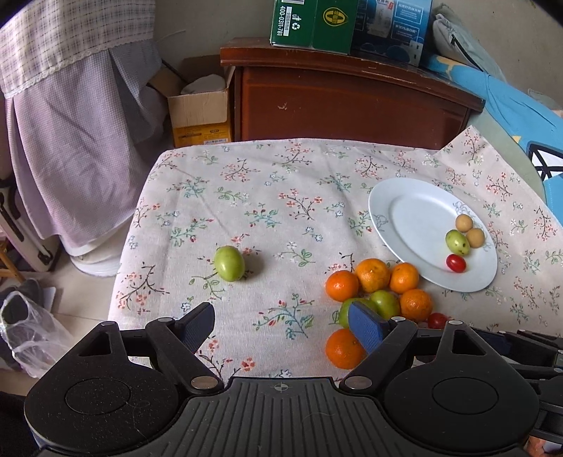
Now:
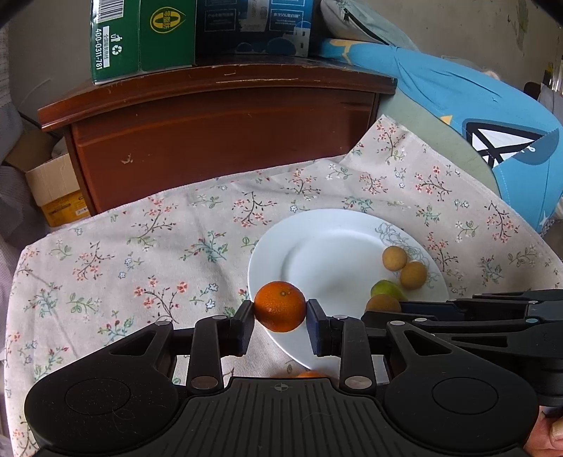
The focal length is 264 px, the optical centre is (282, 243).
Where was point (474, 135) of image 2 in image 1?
[534, 154]
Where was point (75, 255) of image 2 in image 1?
[222, 164]
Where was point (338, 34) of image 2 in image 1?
[444, 53]
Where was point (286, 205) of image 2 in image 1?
[393, 171]
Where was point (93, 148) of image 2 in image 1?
[256, 90]
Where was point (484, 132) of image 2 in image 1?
[541, 153]
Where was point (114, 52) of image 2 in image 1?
[294, 27]
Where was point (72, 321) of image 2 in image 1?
[219, 204]
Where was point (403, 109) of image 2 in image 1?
[486, 125]
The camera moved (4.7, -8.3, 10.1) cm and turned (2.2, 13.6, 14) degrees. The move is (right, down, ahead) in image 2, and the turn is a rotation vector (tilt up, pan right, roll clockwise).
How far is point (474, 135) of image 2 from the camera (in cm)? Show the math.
Match in image 1: (534, 154)
Lens distortion: too large to triangulate
Depth by eye ≈ 25.3 cm
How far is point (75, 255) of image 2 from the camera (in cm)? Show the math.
Match in image 1: (222, 164)
Lens distortion: too large to triangulate
Depth by eye ≈ 24.1 cm
